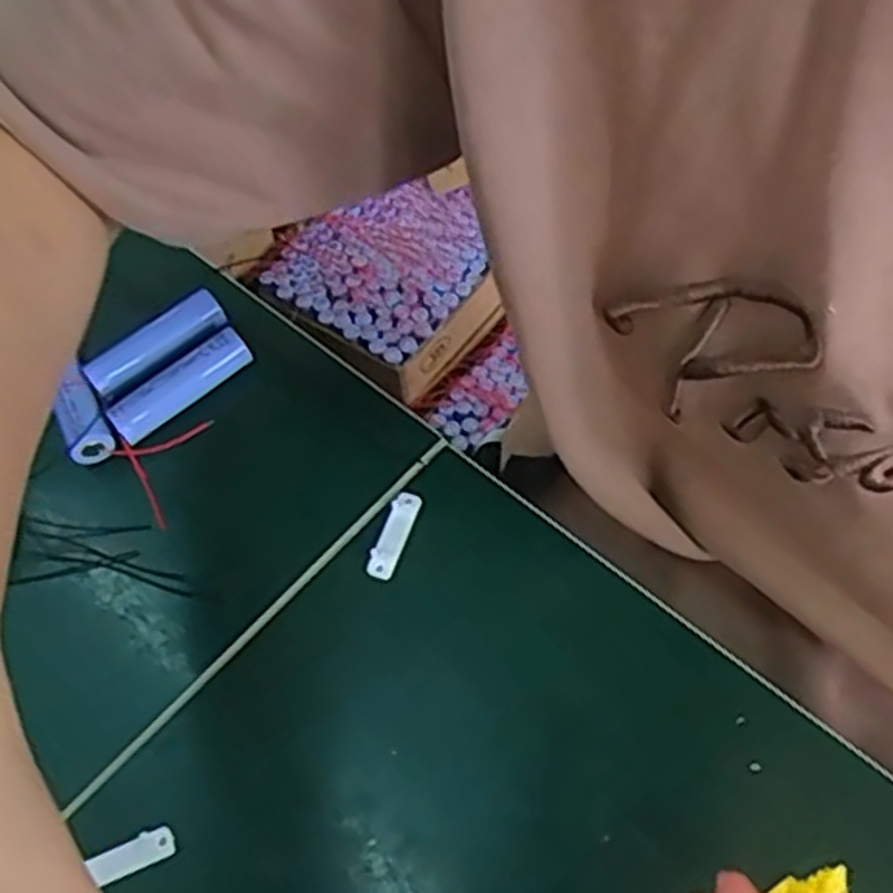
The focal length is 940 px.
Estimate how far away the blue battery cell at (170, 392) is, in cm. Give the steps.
Edge pixels: (115, 431), (244, 341)
Actual size ≈ 6.8 cm
Apparent size = sqrt((244 - 115)^2 + (431 - 341)^2) = 157 px
Distance from the camera = focal length * actual size / apparent size = 940 * 6.8 / 157 = 40.7 cm
